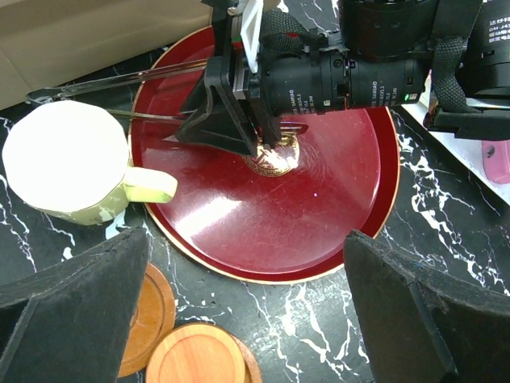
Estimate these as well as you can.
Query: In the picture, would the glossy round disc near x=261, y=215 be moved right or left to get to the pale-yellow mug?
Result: Left
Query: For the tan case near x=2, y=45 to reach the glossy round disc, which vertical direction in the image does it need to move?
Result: Down
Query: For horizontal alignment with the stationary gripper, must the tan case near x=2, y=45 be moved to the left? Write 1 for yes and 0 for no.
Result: 0
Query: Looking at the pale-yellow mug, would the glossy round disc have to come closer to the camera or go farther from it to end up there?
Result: Closer
